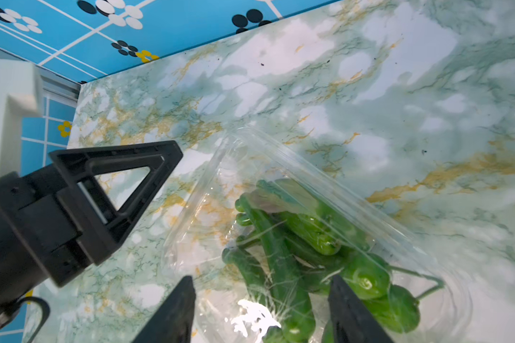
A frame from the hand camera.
Prompt: How far away along the pointing direction is the container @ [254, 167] from the gripper fingertips? Answer in centimetres. Just the number.
Response: 15.2

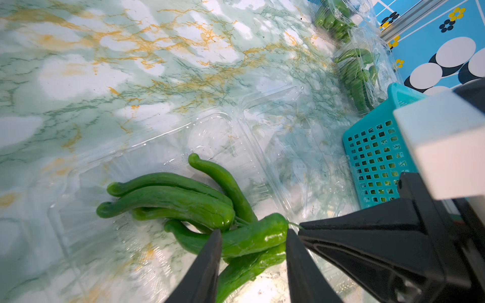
Prompt: How far away along the pointing direction is the teal basket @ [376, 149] from the gripper fingertips? Answer in centimetres. Just the number.
Response: 16.5

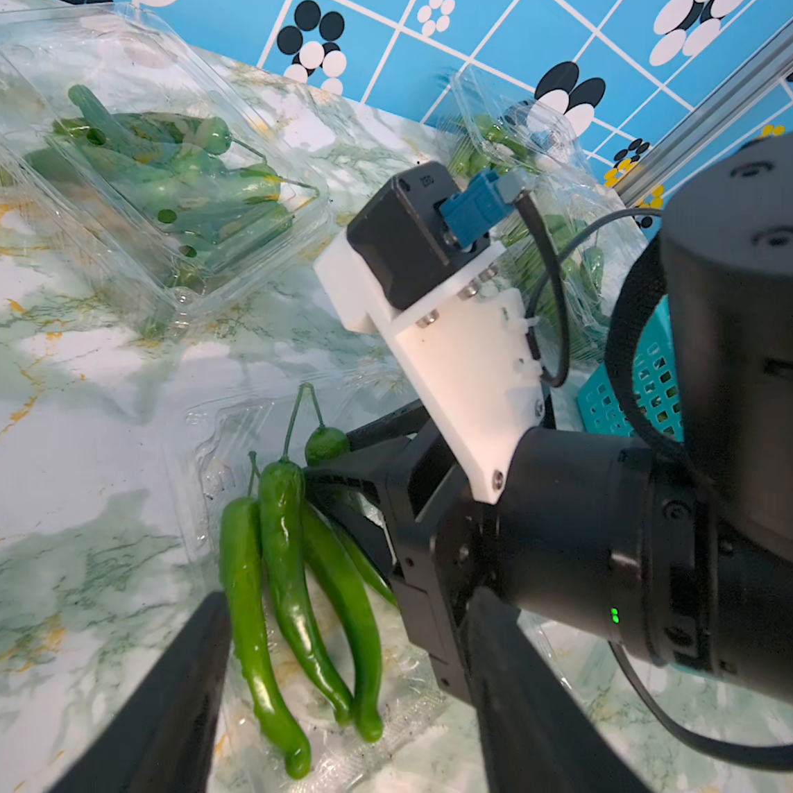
Prompt: How far away along the pointing direction is the container @ [177, 213] from the gripper fingertips? Answer in centimetres. Just the number.
Response: 16.7

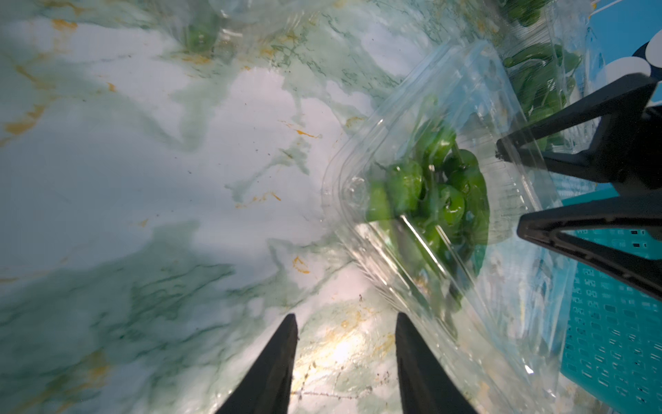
Prompt: How far away along the pointing direction is the teal basket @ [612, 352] from the gripper fingertips? Answer in centimetres. Just the number.
Response: 8.2

